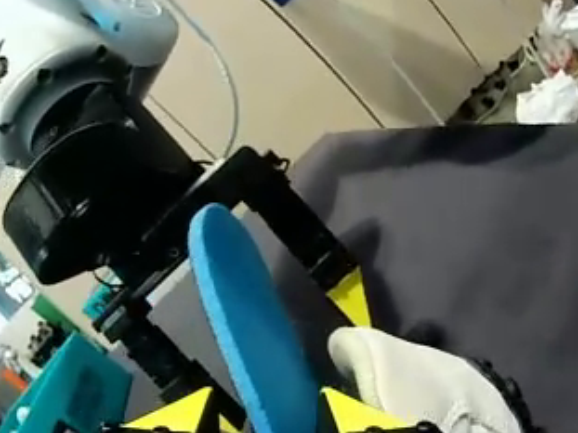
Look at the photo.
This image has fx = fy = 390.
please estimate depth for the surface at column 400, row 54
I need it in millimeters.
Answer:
Close to 2091 mm.
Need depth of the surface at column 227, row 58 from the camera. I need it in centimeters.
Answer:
Close to 193.8 cm.
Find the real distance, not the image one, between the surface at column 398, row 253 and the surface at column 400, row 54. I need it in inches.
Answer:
Looks like 81.5 in.
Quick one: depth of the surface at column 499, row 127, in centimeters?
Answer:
Roughly 37.2 cm.
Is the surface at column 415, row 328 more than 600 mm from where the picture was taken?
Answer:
nope
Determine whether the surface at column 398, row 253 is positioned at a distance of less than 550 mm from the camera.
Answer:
yep
